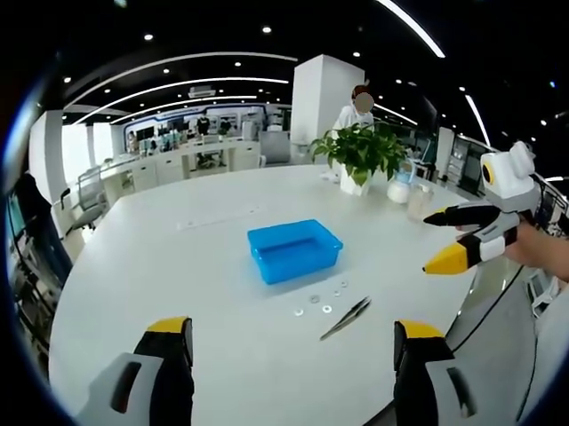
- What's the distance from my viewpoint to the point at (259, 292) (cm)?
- About 32.3 cm from the camera.
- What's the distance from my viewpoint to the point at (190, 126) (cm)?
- About 382.3 cm from the camera.
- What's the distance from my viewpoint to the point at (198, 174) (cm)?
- About 347.9 cm from the camera.
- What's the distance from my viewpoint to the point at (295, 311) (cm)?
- About 29.2 cm from the camera.
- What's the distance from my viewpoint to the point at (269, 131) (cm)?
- About 238.5 cm from the camera.
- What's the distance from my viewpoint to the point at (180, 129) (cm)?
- About 367.5 cm from the camera.
